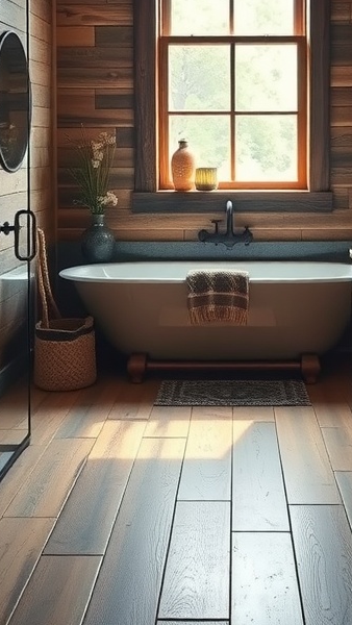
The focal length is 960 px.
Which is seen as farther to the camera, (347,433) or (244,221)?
(244,221)

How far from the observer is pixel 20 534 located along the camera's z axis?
314 centimetres

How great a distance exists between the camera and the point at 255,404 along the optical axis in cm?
471

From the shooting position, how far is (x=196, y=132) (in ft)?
18.8

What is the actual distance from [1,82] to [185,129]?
64.2 inches

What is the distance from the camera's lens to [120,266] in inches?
219

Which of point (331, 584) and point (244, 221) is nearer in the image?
point (331, 584)

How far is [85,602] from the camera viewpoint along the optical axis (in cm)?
266

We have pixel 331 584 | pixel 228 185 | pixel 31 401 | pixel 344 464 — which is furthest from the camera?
pixel 228 185

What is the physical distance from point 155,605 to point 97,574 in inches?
10.9

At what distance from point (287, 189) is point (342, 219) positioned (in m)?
0.37

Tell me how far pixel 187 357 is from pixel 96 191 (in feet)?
3.80

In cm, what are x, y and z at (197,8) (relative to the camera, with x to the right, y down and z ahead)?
(13, -182, 565)

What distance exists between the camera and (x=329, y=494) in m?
3.46

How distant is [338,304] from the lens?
4.95m

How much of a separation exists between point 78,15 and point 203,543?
3.60 meters

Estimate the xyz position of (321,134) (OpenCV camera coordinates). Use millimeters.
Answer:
(848, -1035, 5534)

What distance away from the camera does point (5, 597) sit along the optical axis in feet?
8.88

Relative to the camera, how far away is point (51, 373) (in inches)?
196

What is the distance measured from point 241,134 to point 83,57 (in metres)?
1.04

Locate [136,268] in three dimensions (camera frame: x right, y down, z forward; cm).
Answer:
(-22, -26, 556)

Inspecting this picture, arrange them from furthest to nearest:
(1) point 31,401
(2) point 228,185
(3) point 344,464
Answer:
1. (2) point 228,185
2. (1) point 31,401
3. (3) point 344,464

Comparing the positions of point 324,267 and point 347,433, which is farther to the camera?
point 324,267
